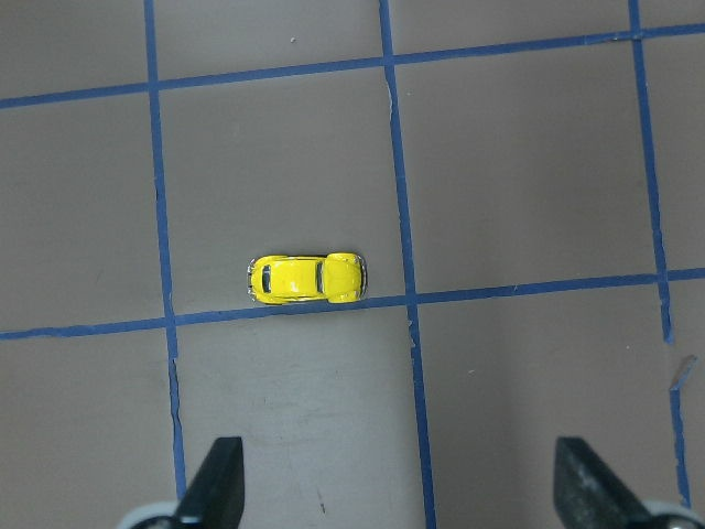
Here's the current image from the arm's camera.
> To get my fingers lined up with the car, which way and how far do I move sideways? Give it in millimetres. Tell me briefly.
84 mm left.
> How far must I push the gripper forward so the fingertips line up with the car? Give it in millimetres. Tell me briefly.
Approximately 311 mm.
